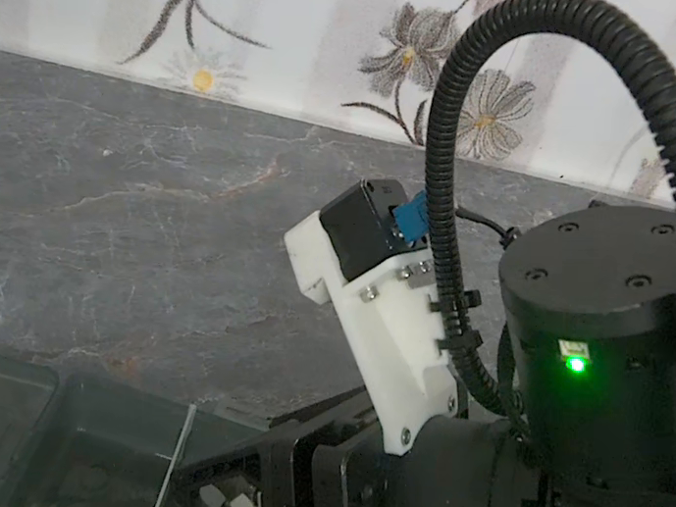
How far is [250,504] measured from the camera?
280mm

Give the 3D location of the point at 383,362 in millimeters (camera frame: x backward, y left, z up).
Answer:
(-246, -18, -36)

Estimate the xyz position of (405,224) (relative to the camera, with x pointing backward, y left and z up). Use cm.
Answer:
(-24.7, -2.6, 1.1)

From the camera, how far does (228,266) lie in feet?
1.612

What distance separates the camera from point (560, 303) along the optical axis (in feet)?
0.529

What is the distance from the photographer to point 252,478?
0.245 metres

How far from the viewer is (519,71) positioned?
635 millimetres

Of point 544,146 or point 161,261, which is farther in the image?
point 544,146

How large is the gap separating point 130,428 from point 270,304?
0.131 metres

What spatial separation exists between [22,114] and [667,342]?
1.681ft

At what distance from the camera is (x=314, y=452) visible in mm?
228

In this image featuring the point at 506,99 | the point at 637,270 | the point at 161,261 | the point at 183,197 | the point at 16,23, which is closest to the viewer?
the point at 637,270

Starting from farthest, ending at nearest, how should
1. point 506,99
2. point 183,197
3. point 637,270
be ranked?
point 506,99 → point 183,197 → point 637,270

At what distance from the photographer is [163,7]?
0.580 metres

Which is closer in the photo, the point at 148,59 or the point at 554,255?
the point at 554,255

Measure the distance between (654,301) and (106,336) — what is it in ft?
1.165

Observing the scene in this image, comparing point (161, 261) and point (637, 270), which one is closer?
point (637, 270)

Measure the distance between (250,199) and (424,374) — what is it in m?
0.320

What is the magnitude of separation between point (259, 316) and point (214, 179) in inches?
5.06

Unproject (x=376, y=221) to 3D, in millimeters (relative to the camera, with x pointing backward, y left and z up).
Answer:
(-246, -15, 12)

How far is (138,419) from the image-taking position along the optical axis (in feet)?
1.243

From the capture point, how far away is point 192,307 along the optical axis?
46.0 cm

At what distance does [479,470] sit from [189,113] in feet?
1.461
